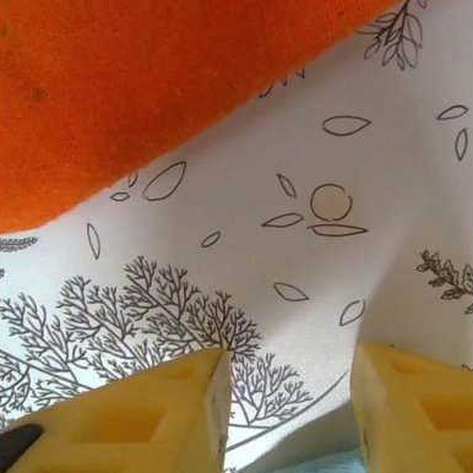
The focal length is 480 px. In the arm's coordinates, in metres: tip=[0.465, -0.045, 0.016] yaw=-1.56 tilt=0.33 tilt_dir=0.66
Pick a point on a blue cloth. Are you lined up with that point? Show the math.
Blue cloth: pixel (349, 461)
Going straight down, the gripper lands at: (296, 363)
Error right in the image ~ 0.011 m
Error up in the image ~ -0.019 m
Image right, in the arm's axes = (cos(yaw), sin(yaw)) = (cos(-1.56), sin(-1.56)) = (0.011, -1.000)
Image up, in the arm's axes = (-sin(yaw), cos(yaw)) = (1.000, 0.011)
Move = error right * image right + error up * image up = 0.011 * (0.011, -1.000) + (-0.019) * (1.000, 0.011) = (-0.019, -0.011) m
Goal = tip + move = (0.465, -0.045) + (-0.019, -0.011) = (0.446, -0.056) m
Length of the move = sqrt((-0.019)**2 + (-0.011)**2) = 0.022 m
Lined up (within 0.02 m)? 0.022 >= 0.02, so no
